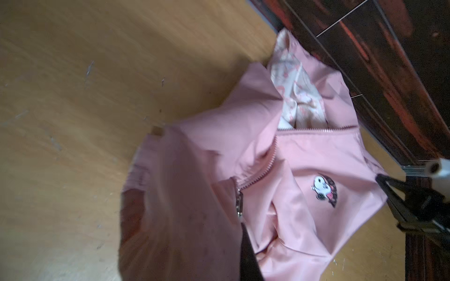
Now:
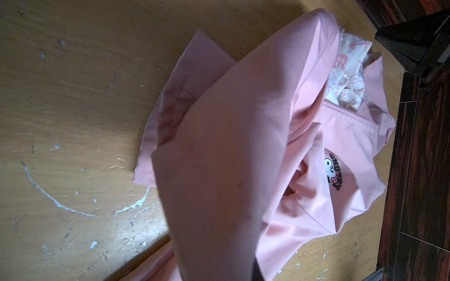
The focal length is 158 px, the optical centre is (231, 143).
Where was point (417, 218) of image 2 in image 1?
out of view
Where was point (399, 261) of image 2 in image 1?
out of view
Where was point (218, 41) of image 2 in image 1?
hidden
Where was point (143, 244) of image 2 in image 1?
out of view
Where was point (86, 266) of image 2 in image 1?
out of view
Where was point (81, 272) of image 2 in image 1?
out of view
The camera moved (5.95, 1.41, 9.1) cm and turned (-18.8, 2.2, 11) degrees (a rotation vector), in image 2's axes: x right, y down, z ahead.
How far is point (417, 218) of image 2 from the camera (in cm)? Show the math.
Match in image 1: out of view, so can't triangulate
Estimated depth ~ 53.7 cm
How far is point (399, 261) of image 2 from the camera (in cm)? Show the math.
Match in image 1: out of view, so can't triangulate
Estimated depth ~ 55.6 cm
